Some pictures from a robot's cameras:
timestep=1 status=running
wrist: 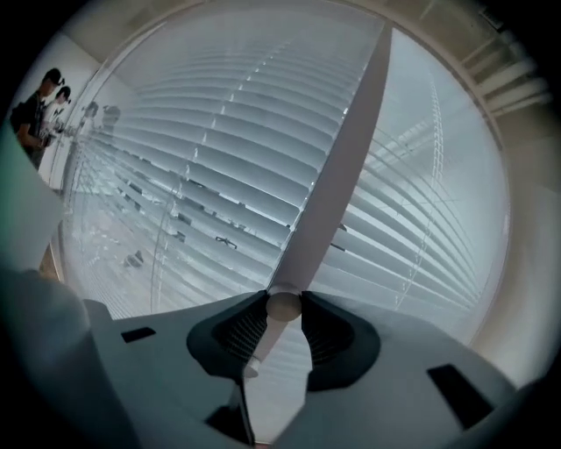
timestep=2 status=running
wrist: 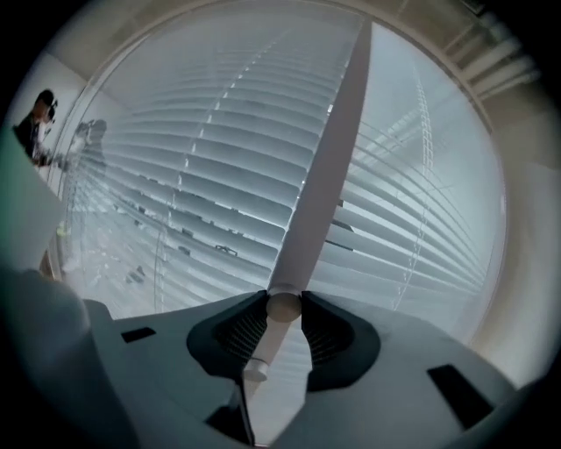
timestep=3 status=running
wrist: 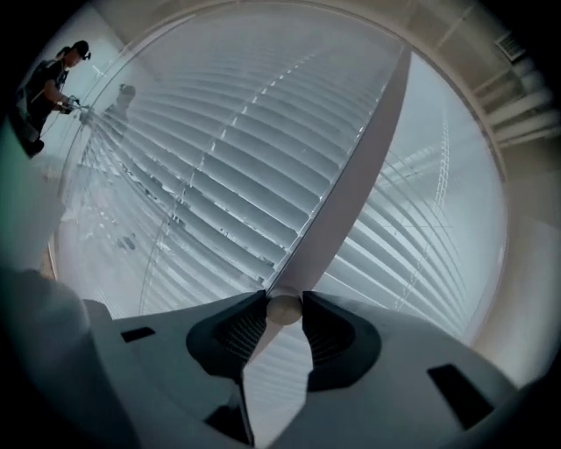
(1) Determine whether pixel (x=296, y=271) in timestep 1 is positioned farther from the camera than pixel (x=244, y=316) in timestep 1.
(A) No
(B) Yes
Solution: (B)
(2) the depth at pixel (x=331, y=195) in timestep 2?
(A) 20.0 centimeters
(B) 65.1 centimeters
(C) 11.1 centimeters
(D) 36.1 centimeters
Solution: (C)
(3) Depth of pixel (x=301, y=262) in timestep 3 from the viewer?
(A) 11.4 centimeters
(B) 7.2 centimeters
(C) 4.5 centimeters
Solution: (A)
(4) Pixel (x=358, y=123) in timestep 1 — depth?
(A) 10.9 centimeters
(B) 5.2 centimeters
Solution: (A)
